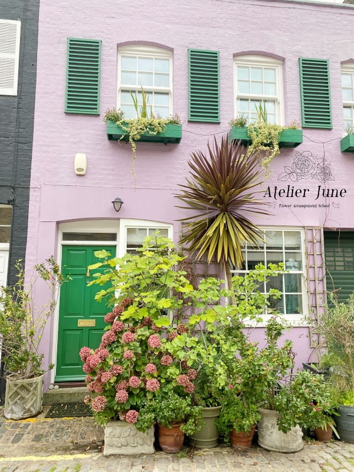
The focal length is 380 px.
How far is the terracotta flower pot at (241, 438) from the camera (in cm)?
425.8
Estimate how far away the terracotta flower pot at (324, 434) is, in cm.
447.3
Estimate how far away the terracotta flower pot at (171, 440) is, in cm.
414.5
